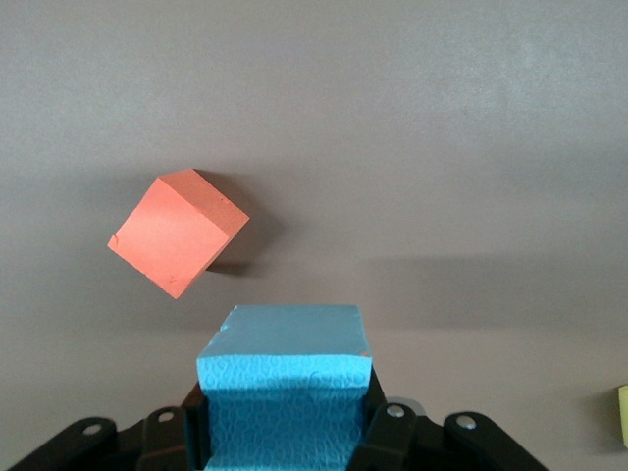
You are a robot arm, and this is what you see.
I'm about to grab the orange block at column 183, row 221. How wide is it (meters)? Leave out the unit.
0.059
The orange block at column 183, row 221 and the cyan block at column 285, row 370: which is further from the camera?
orange block
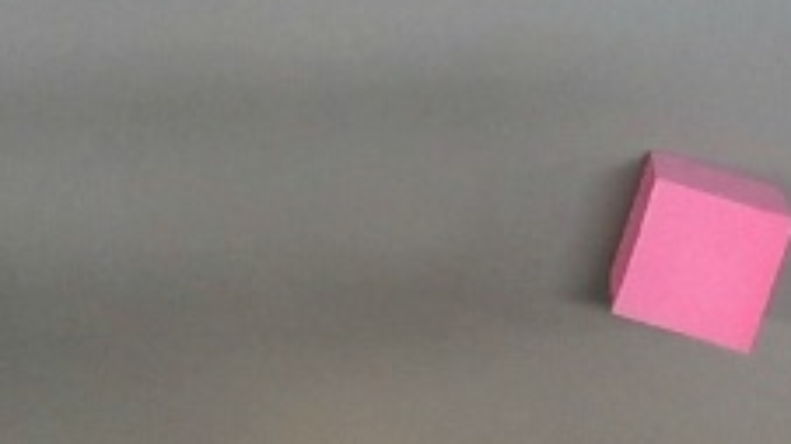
I'm about to grab the pink block at column 712, row 228. How wide is it (meters)? Leave out the unit.
0.062
